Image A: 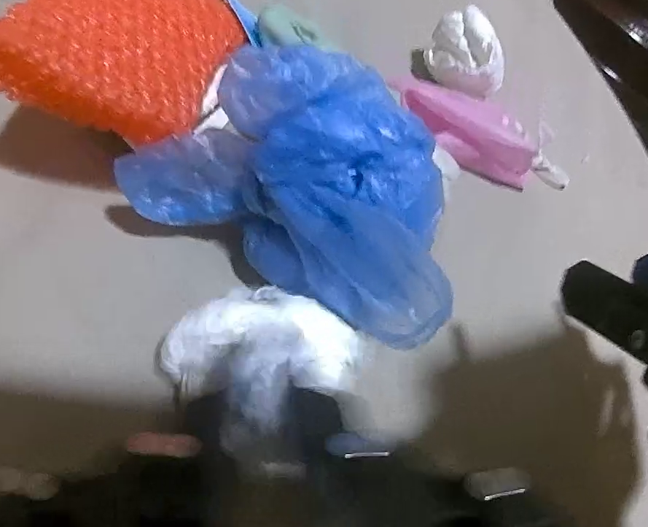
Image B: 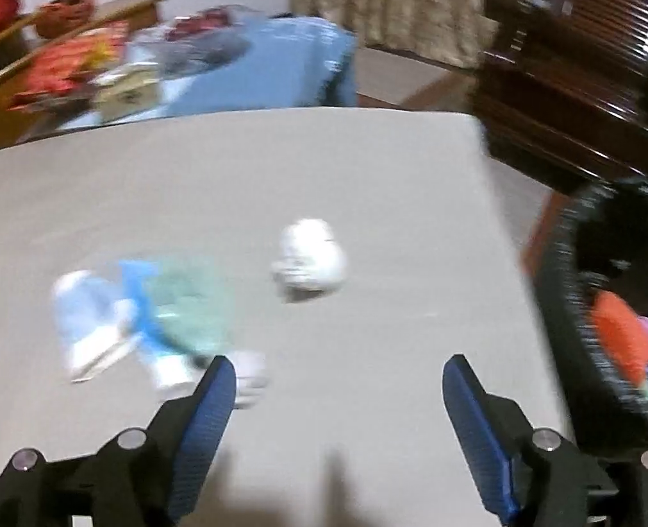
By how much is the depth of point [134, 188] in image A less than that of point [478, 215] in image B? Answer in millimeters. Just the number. 231
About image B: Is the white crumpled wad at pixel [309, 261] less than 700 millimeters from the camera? Yes.
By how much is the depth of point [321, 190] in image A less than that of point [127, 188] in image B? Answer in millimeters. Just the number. 301
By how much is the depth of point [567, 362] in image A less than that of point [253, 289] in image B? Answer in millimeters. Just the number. 144
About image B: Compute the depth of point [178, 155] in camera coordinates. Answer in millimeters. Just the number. 471
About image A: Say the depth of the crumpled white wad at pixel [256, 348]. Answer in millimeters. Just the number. 129
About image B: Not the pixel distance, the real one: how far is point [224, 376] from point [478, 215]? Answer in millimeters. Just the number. 335
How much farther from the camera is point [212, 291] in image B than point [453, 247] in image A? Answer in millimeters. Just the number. 121
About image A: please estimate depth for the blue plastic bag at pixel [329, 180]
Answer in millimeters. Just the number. 131
